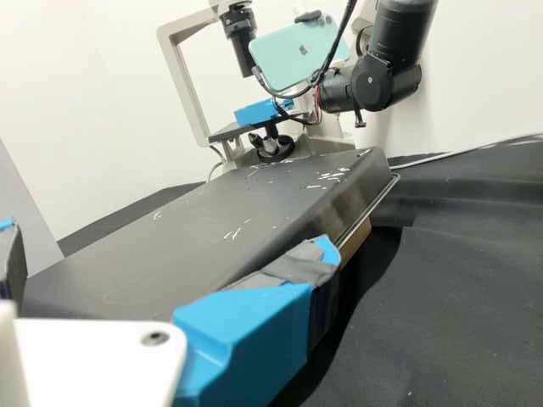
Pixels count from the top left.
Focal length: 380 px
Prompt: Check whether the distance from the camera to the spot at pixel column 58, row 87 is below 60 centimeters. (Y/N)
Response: N

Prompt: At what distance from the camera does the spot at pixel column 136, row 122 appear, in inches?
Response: Around 47.5 inches.

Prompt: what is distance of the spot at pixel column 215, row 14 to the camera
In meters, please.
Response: Depth: 0.616 meters.

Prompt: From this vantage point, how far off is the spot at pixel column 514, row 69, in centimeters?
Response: Its depth is about 60.6 centimeters.

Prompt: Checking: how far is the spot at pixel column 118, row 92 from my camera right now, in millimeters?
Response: Depth: 1191 millimeters.

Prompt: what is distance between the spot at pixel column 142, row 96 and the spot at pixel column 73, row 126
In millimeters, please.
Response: Approximately 214 millimeters.

